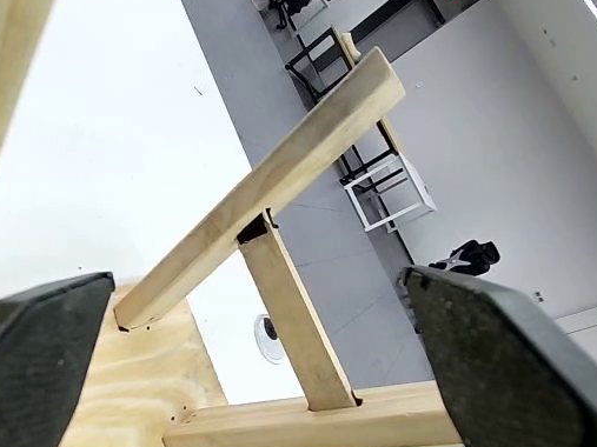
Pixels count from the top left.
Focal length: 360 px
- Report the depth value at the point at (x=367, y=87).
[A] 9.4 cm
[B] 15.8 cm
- [B] 15.8 cm
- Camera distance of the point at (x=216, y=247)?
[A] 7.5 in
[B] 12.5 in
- [A] 7.5 in
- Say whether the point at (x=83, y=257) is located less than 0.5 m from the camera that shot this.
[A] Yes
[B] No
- [A] Yes
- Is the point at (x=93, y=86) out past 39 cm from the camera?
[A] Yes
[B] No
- [B] No
